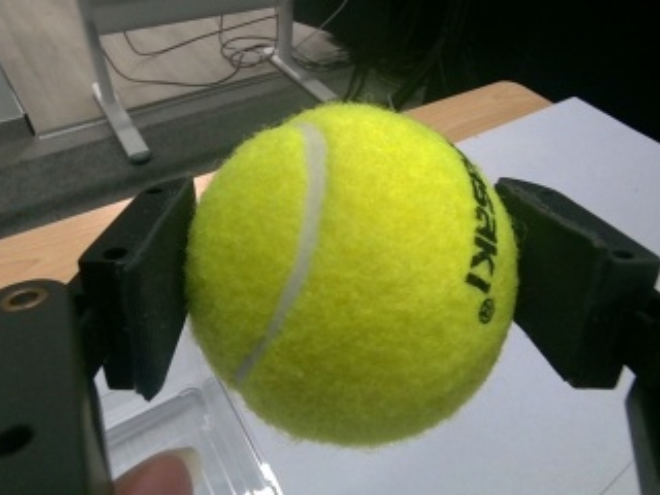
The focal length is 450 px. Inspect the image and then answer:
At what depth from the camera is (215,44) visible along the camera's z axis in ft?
7.155

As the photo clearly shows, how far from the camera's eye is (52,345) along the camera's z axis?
6.1cm

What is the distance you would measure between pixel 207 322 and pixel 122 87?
2.047 metres

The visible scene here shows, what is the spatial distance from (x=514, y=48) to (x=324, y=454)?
4.822ft

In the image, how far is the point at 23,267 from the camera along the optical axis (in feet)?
1.186

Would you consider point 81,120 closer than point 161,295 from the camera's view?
No

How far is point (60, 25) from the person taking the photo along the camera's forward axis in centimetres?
214.8

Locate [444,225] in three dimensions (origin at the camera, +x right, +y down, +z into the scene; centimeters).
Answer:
(1.6, -0.3, 6.1)

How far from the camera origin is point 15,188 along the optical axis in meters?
1.361

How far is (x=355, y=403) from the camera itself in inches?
2.55

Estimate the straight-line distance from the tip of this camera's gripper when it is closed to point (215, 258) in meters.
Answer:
0.043

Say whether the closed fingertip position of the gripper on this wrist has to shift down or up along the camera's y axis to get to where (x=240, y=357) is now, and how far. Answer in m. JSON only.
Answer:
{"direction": "down", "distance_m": 0.021}

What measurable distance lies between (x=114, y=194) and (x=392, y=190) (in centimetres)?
150.3

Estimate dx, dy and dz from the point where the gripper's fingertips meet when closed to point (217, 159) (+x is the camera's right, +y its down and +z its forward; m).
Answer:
(-0.397, -0.303, 1.454)

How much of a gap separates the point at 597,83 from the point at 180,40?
72.07 inches

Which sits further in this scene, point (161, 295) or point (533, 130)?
point (533, 130)

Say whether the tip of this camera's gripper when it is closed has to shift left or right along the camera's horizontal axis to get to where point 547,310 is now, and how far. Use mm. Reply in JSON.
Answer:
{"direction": "right", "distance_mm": 41}

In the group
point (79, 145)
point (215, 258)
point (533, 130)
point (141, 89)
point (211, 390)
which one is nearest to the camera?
point (215, 258)

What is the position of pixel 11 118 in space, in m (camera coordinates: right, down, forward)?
(-1.120, -0.453, 1.526)

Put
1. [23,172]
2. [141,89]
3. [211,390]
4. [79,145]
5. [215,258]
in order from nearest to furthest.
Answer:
[215,258] < [211,390] < [23,172] < [79,145] < [141,89]

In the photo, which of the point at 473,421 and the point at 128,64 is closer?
the point at 473,421

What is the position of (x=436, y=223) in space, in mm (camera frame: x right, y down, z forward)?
(14, -3, 61)

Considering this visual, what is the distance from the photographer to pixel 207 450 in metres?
0.254

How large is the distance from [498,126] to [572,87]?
0.898m

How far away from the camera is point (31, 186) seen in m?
1.374

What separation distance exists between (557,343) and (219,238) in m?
0.065

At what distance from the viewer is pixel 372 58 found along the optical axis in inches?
78.45
